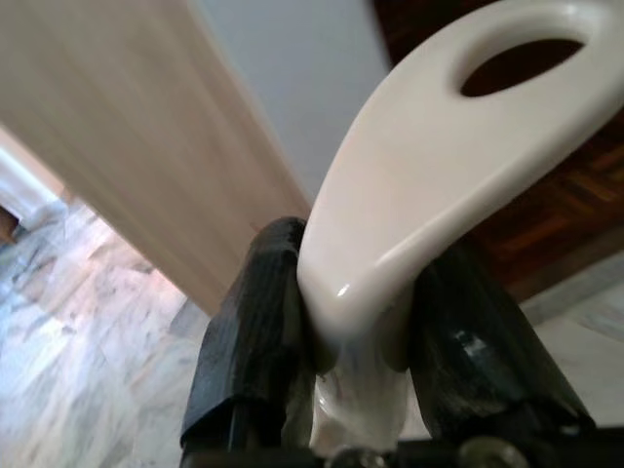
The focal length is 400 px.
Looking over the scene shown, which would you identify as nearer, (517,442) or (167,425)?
(517,442)

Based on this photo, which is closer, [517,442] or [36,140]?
[517,442]

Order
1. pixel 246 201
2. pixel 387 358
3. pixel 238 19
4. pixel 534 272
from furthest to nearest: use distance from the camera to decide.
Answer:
pixel 246 201
pixel 534 272
pixel 238 19
pixel 387 358

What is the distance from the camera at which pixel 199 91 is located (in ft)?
2.690

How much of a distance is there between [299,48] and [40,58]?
0.674m

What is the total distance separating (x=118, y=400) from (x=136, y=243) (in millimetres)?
577

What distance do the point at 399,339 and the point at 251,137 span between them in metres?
0.874

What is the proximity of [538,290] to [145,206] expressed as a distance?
884 mm

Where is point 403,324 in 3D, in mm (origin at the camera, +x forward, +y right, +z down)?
(71, 16, 17)

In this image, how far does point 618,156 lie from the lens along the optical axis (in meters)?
0.843

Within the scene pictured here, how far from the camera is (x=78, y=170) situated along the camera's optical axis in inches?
33.71

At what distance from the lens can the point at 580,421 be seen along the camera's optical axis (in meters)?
0.078

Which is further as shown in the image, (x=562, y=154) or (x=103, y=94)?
(x=103, y=94)

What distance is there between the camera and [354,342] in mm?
69

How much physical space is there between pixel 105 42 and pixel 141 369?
3.237 feet

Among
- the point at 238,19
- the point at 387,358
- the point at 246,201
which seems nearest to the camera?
the point at 387,358

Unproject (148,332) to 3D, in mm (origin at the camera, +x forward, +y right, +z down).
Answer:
(1405, -582, 366)

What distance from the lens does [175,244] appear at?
1039 millimetres

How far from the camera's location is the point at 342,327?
6.7 centimetres

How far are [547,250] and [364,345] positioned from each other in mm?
843

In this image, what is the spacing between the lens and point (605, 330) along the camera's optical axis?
2.644ft

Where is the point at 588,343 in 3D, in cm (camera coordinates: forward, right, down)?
(80.2, 56.3, 23.1)

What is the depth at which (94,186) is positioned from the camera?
0.883 m
